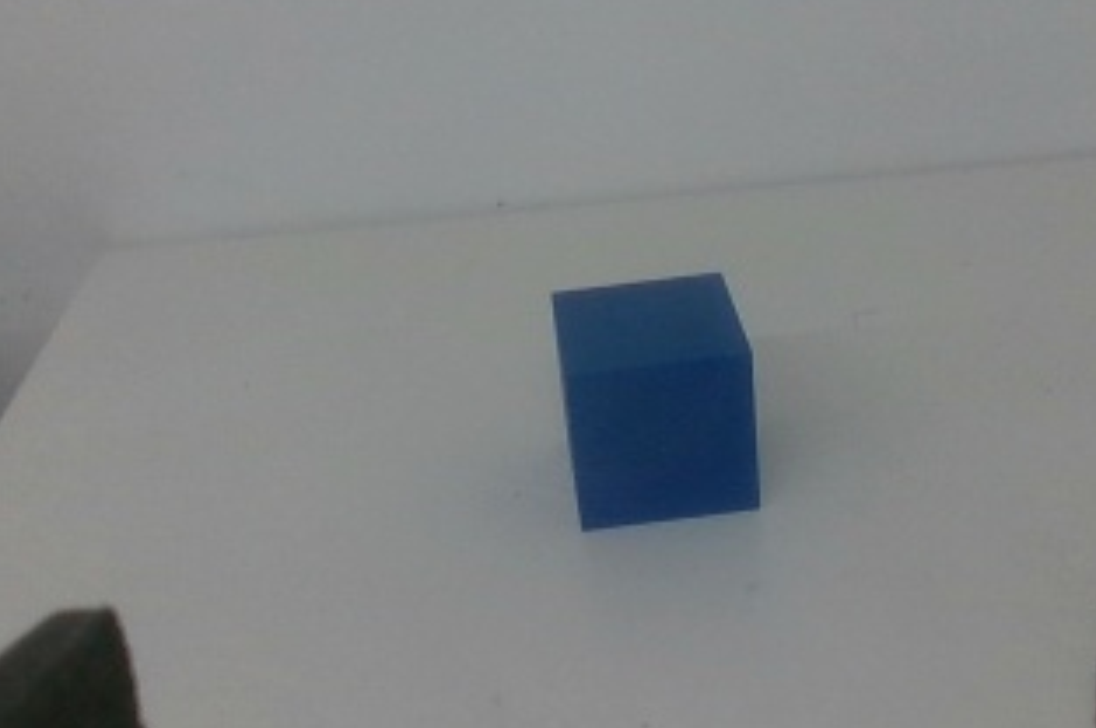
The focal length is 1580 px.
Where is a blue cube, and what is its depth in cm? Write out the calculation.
Location: (656, 351)
Opposite edges: (646, 285), (674, 514)
Apparent size = √((674 − 646)² + (514 − 285)²) = 231 px
Actual size ≈ 6.5 cm
Distance = focal length × actual size ÷ apparent size = 1580 × 6.5 ÷ 231 = 44.5 cm
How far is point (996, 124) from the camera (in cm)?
63.7
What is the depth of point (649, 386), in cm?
41.5
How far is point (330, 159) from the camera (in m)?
0.632
